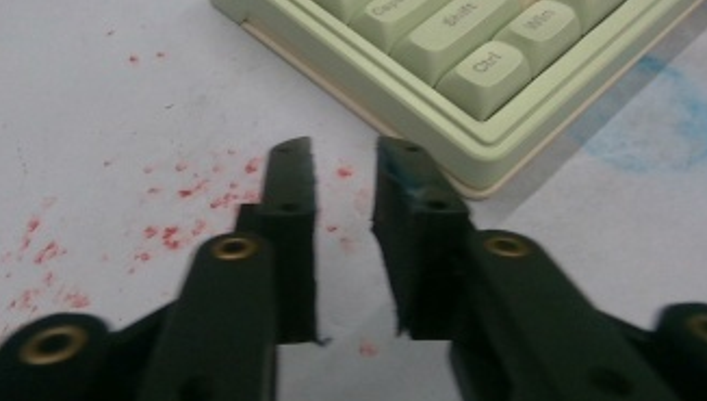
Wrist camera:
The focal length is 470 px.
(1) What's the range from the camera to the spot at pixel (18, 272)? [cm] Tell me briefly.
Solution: The z-distance from the camera to the spot at pixel (18, 272) is 14.7 cm.
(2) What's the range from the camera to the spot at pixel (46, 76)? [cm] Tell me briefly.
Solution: The z-distance from the camera to the spot at pixel (46, 76) is 19.4 cm.
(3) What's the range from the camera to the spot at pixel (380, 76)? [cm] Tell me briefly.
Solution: The z-distance from the camera to the spot at pixel (380, 76) is 14.7 cm.
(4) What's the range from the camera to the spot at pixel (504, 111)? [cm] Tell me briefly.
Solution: The z-distance from the camera to the spot at pixel (504, 111) is 13.7 cm.
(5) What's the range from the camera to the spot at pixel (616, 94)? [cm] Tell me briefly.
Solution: The z-distance from the camera to the spot at pixel (616, 94) is 16.4 cm.
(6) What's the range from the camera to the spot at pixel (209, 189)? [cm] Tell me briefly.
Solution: The z-distance from the camera to the spot at pixel (209, 189) is 15.8 cm.
